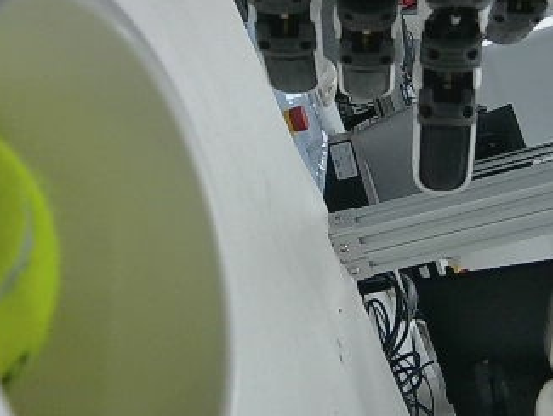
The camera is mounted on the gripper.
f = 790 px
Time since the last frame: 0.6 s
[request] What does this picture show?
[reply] It shows a close view from a robot of a tennis ball in a pale round container, with robot fingers above and a metal beam and cables in the background.
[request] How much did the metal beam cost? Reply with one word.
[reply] Unknown
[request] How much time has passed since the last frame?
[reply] 0.6 s have passed since the last frame.
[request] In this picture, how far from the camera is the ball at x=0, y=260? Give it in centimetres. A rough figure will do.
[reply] Approximately 16 cm.
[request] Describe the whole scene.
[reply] A bright yellow-green tennis ball sits at the left edge inside a pale round opening, next to a white surface. Black and white robot fingers reach down from the top of the view. On the right are a silver metal beam, some tangled dark cables and other equipment.
